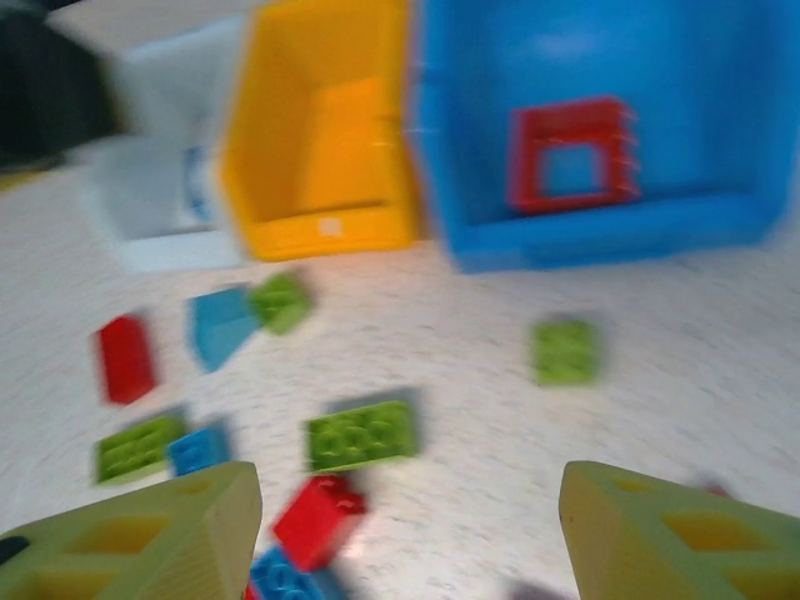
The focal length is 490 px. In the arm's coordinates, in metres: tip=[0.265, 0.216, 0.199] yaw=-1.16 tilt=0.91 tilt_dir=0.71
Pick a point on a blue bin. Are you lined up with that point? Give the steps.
Blue bin: at (600, 241)
Going straight down, the gripper lands at: (538, 501)
Error right in the image ≈ 0.049 m
Error up in the image ≈ 0.115 m
Image right, in the arm's axes = (cos(yaw), sin(yaw)) = (cos(-1.16), sin(-1.16)) = (0.399, -0.917)
Image up, in the arm's axes = (-sin(yaw), cos(yaw)) = (0.917, 0.399)
Move = error right * image right + error up * image up = 0.049 * (0.399, -0.917) + 0.115 * (0.917, 0.399) = (0.125, 0.001) m
New position = tip + move = (0.265, 0.216) + (0.125, 0.001) = (0.390, 0.217) m
Distance to move = sqrt(0.125^2 + 0.001^2) = 0.125 m
Lined up (within 0.02 m)? 0.125 >= 0.02, so no
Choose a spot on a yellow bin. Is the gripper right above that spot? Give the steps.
Yellow bin: at (328, 113)
Going straight down, the gripper lands at: (538, 501)
Error right in the image ≈ -0.131 m
Error up in the image ≈ 0.292 m
Image right, in the arm's axes = (cos(yaw), sin(yaw)) = (cos(-1.16), sin(-1.16)) = (0.399, -0.917)
Image up, in the arm's axes = (-sin(yaw), cos(yaw)) = (0.917, 0.399)
Move = error right * image right + error up * image up = -0.131 * (0.399, -0.917) + 0.292 * (0.917, 0.399) = (0.215, 0.237) m
New position = tip + move = (0.265, 0.216) + (0.215, 0.237) = (0.480, 0.453) m
Distance to move = sqrt(0.215^2 + 0.237^2) = 0.320 m
Lined up (within 0.02 m)? 0.320 >= 0.02, so no
